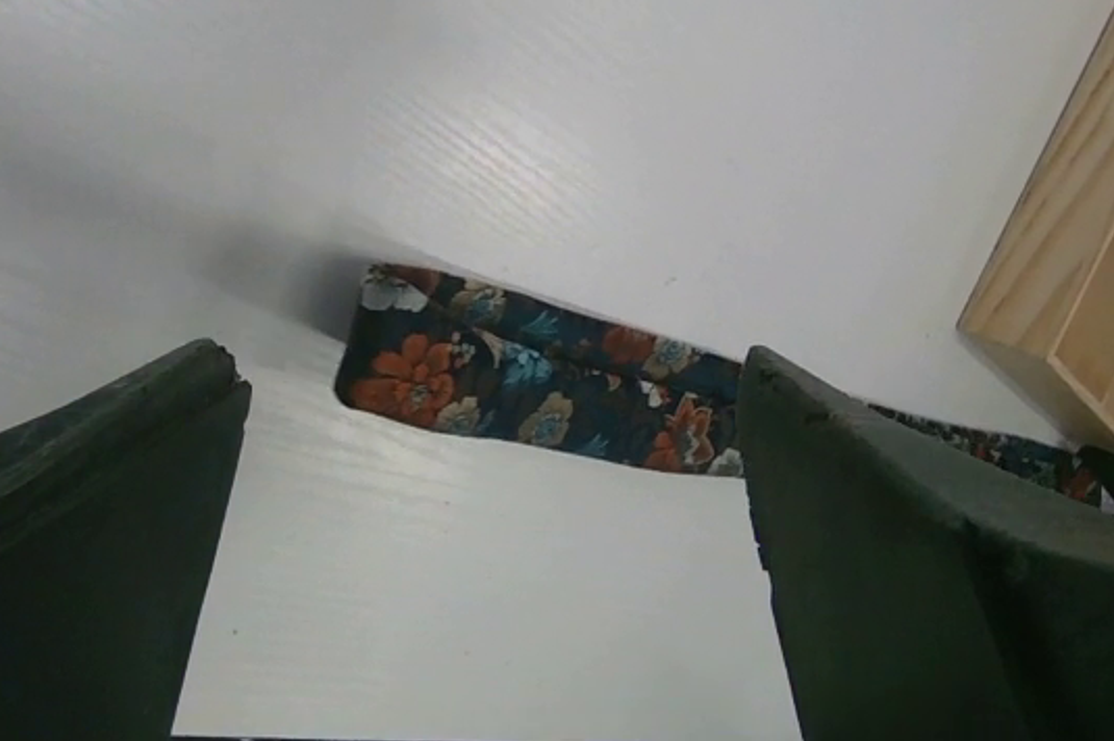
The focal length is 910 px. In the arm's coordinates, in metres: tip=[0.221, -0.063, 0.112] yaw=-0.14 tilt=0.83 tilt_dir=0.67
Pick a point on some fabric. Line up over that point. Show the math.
Fabric: at (473, 361)
Where the gripper would land: (251, 214)
Offset right in the image: about 0.054 m
Offset up in the image: about -0.049 m
Image right, in the arm's axes = (cos(yaw), sin(yaw)) = (cos(-0.14), sin(-0.14)) = (0.990, -0.140)
Image up, in the arm's axes = (-sin(yaw), cos(yaw)) = (0.140, 0.990)
Move = offset right * image right + offset up * image up = 0.054 * (0.990, -0.140) + (-0.049) * (0.140, 0.990) = (0.047, -0.056) m
Target = tip + move = (0.221, -0.063) + (0.047, -0.056) = (0.268, -0.119) m
Length of the move = sqrt(0.047^2 + (-0.056)^2) = 0.073 m
Lined up before moving (within 0.02 m)? 0.073 >= 0.02, so no
